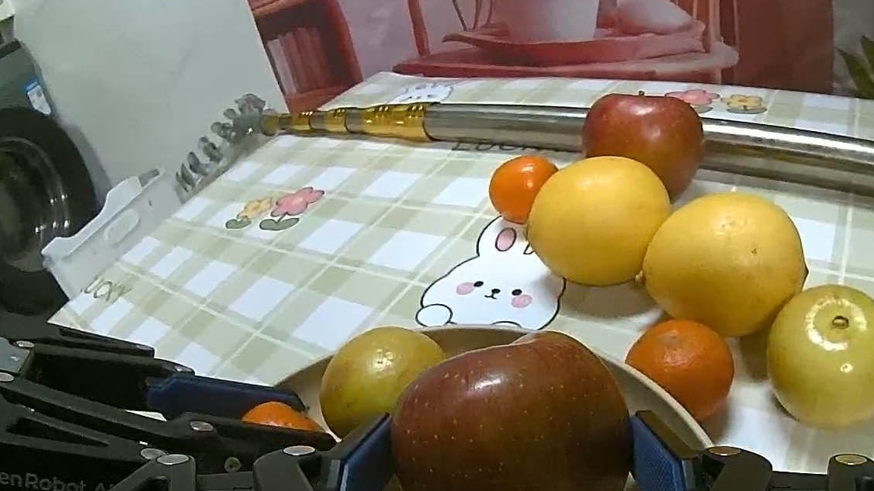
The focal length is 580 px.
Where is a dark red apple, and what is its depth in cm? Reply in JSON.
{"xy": [512, 444], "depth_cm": 11.8}
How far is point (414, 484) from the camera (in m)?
0.125
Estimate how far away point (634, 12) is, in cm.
60.0
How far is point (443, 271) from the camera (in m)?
0.298
